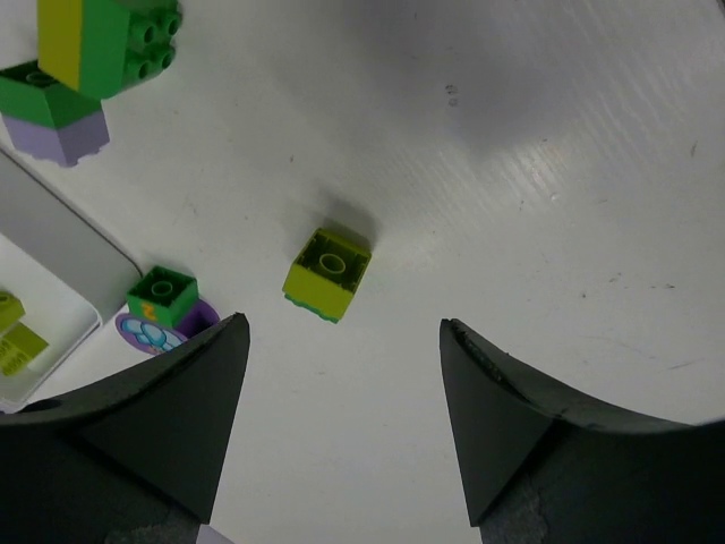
* **measured distance the white tray at (57,255) to the surface at (143,197):** 2.7 inches.
* **lens-to-table at (532,170) distance:** 7.4 inches.
* **the white tray at (57,255) z-depth:** 10.8 inches.
* **the surface at (556,271) observed depth:** 8.5 inches.
